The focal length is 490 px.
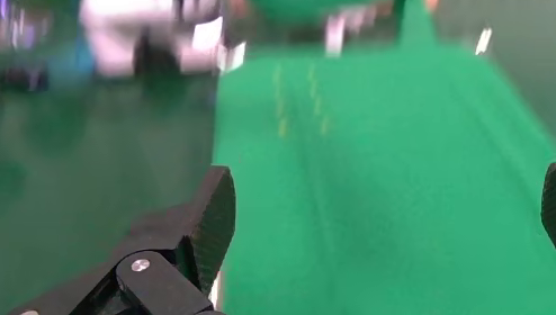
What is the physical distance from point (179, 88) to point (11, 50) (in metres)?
0.928

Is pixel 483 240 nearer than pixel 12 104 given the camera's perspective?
Yes

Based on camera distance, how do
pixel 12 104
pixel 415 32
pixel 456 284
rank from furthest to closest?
pixel 12 104
pixel 415 32
pixel 456 284

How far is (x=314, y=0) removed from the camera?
56.74 inches

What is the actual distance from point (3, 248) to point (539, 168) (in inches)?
55.84

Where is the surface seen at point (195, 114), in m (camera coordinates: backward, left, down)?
(-1.889, 0.297, -0.161)

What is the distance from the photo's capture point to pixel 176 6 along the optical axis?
2011 mm

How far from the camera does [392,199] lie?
27.63 inches

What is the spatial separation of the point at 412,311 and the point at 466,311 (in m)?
0.063

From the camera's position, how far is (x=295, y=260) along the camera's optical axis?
2.117ft

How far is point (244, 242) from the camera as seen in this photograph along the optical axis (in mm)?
681

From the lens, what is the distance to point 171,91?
6.622 feet

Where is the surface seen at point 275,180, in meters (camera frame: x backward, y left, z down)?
(-0.766, 0.002, 0.035)

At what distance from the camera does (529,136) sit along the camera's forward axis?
762mm

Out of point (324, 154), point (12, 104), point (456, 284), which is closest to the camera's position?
point (456, 284)

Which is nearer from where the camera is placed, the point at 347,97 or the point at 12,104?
the point at 347,97

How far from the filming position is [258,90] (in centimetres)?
96.6

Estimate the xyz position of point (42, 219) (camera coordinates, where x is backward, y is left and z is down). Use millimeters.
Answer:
(-1564, 679, 183)

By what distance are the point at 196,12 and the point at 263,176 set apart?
1.425m

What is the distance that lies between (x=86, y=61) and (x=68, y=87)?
0.213 m

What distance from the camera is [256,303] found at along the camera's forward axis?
0.606 metres

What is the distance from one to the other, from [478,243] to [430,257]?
2.75 inches

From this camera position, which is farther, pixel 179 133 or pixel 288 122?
pixel 179 133
